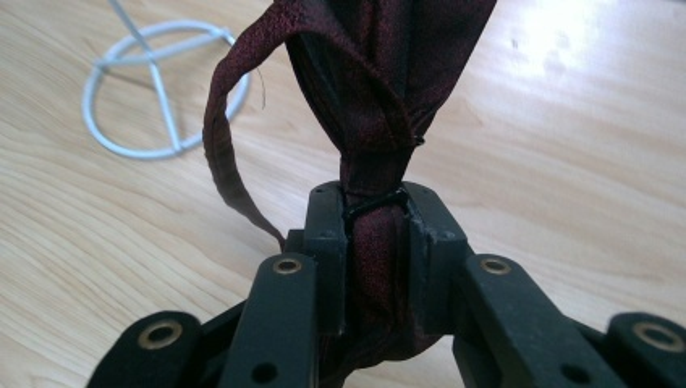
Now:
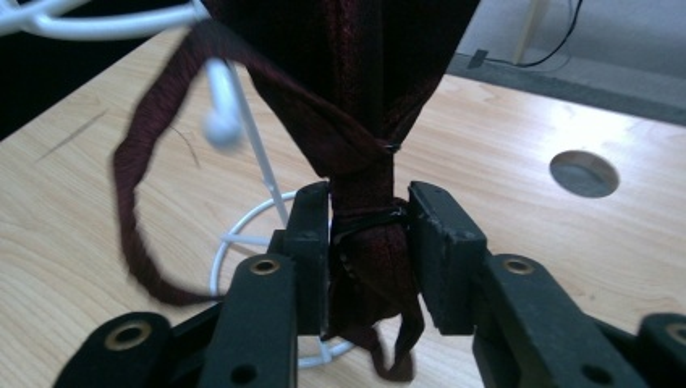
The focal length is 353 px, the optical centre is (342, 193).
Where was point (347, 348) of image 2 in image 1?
[196, 142]
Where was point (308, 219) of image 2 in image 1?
on the gripper
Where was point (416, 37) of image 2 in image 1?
moved
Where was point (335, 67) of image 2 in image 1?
moved
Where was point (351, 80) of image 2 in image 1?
moved
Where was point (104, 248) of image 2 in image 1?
out of view
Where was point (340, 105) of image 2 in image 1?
moved
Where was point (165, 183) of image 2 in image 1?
[41, 20]
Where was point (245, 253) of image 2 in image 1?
[117, 77]
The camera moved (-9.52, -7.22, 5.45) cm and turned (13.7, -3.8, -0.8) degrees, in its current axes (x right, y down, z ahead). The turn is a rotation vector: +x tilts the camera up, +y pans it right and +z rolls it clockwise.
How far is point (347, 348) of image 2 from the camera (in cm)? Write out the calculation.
In image 1: (196, 142)
Lens distortion: small
With the camera's turn undone = (196, 142) rotated by (-13.7, 3.8, 0.8) degrees = (224, 225)
Disparity in x = 224 - 347 = -123 px
Pixels from centre = 224 - 342 = -118 px
Depth = (focal length * move right - pixels from centre * move ahead) / disparity = (353 * (-9.52) - (-118) * 5.45) / (-123) = (-3360.56 - (-643.1)) / (-123) = -2717.46 / (-123) = 22.1 cm
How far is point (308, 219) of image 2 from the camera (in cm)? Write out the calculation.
In image 1: it moves with the camera, so can't triangulate
Depth by eye ≈ 8.5 cm
